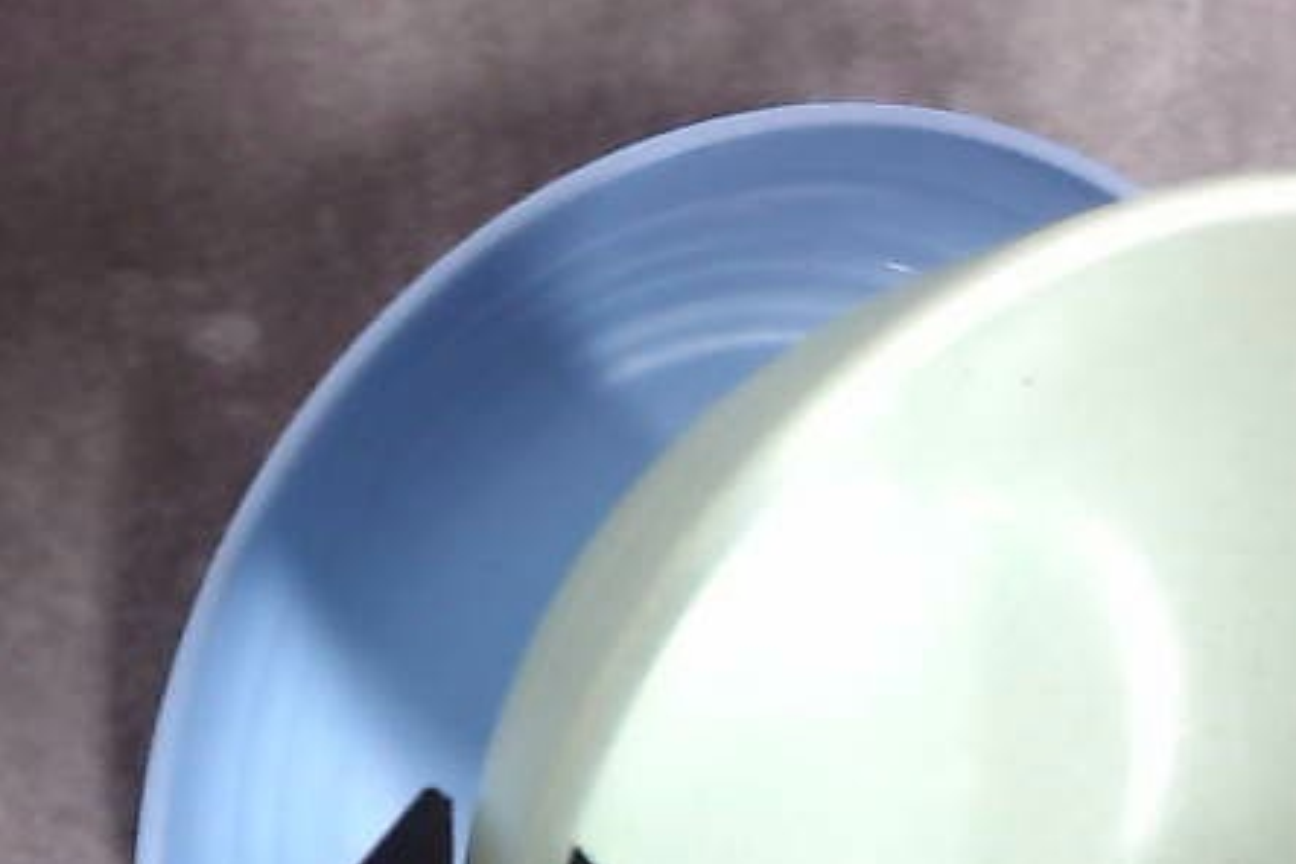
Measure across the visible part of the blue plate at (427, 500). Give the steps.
Real size ≈ 13.6 cm
Edge pixels: (140, 831), (903, 109)
Apparent size = sqrt((903 - 140)^2 + (831 - 109)^2) = 1050 px
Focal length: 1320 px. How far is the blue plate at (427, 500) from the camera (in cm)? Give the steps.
Depth = focal length * real size / apparent size = 1320 * 13.6 / 1050 = 17.1 cm
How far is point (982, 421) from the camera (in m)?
0.15
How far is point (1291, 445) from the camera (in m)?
0.15
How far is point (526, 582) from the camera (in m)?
0.19
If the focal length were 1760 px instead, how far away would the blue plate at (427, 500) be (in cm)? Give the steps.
Depth = focal length * real size / apparent size = 1760 * 13.6 / 1050 = 22.8 cm
